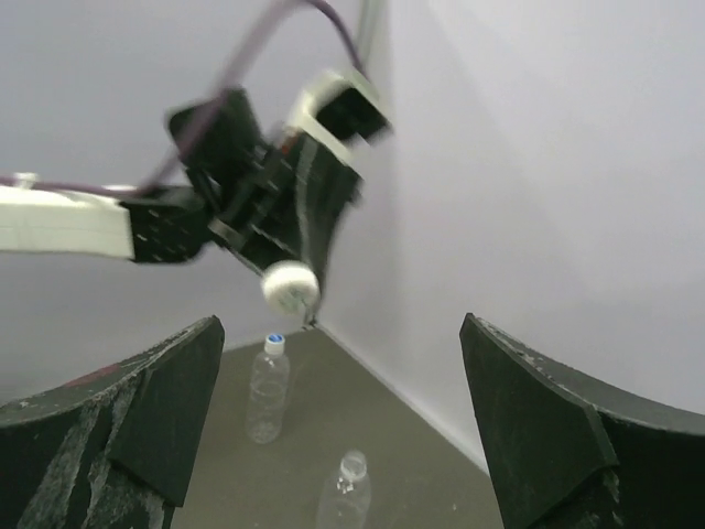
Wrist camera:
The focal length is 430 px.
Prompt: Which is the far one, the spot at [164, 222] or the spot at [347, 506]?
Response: the spot at [347, 506]

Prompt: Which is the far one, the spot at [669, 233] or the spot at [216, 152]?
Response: the spot at [669, 233]

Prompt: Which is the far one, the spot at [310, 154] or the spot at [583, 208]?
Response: the spot at [583, 208]

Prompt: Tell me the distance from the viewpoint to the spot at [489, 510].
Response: approx. 0.743 meters

